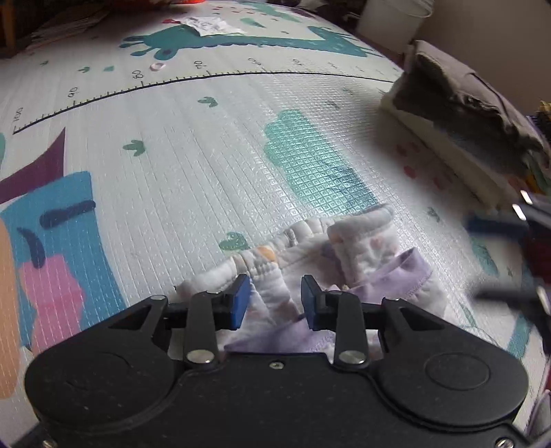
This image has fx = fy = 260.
In this picture, how far from the camera is the point at (102, 211)? A rough figure will do. about 19 cm
Which is nearer to the camera, would you say: the point at (78, 92) or the point at (209, 345)? the point at (209, 345)
How far is the point at (455, 335) from where the picture was taken? A rough figure will do. about 6 cm
Determine whether the point at (355, 86) or the point at (195, 261) is closer to the camera. the point at (195, 261)
